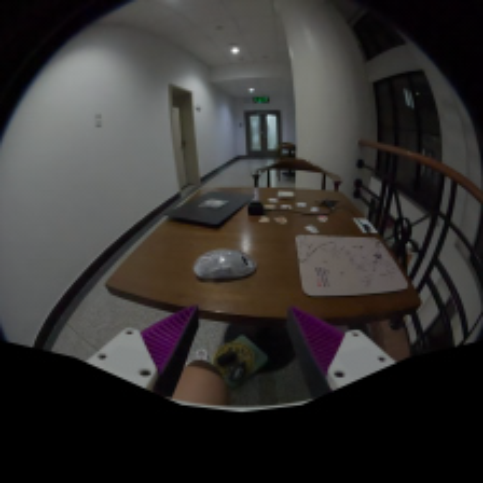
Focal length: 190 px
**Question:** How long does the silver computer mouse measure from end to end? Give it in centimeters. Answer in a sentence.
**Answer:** I make the silver computer mouse about 12.3 centimetres.

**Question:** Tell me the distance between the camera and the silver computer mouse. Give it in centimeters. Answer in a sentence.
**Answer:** It's 37.0 centimetres away.

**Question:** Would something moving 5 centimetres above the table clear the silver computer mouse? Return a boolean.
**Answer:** true

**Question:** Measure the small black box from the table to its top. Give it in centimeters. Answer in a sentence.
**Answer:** It stands 3.1 centimetres high.

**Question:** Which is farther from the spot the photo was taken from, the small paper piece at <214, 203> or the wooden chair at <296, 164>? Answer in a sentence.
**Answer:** That would be the wooden chair.

